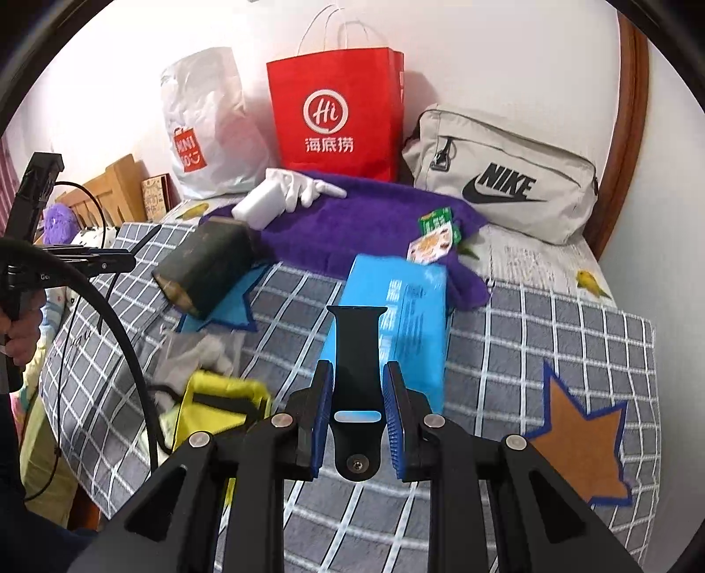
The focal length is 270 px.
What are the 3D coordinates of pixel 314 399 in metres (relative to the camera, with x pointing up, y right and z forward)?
(-0.033, -0.014, 0.086)

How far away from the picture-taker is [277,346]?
9.96 inches

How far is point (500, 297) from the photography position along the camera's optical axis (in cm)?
28.0

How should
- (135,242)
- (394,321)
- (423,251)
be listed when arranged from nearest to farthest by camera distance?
1. (394,321)
2. (423,251)
3. (135,242)

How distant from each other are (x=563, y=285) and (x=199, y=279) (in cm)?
45.8

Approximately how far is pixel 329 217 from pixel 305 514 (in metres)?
0.39

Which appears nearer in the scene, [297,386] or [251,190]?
[297,386]

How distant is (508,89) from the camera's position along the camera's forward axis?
1.157ft

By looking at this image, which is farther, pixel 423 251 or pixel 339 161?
pixel 339 161

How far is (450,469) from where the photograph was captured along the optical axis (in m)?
0.05

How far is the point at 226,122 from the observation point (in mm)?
382

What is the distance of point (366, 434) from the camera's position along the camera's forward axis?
10.3 centimetres

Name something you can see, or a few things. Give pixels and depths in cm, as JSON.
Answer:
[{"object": "blue box", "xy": [397, 326], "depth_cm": 19.4}]

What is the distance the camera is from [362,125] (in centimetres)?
39.2

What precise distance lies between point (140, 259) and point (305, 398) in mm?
489

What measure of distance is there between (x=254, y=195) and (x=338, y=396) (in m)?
0.34

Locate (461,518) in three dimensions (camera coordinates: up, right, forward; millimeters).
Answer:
(-45, 21, 40)

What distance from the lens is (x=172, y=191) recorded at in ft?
2.44
